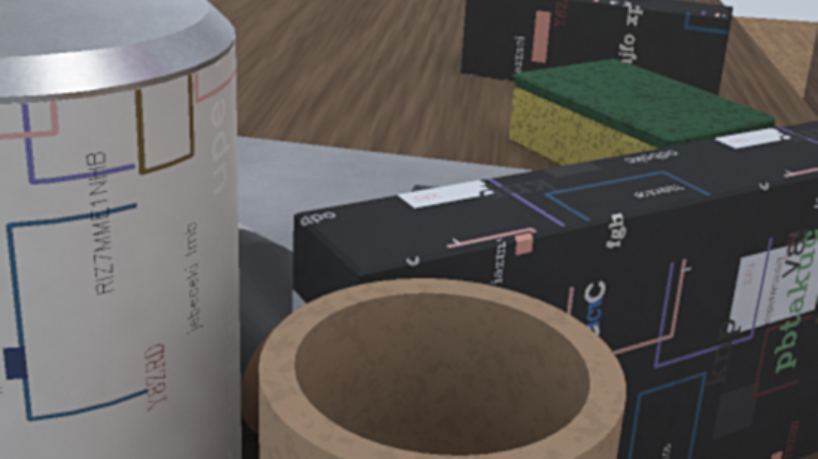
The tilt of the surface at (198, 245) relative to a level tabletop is 90°.
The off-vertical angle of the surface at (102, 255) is 0°.
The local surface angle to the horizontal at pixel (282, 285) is 35°.
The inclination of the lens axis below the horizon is 25°.
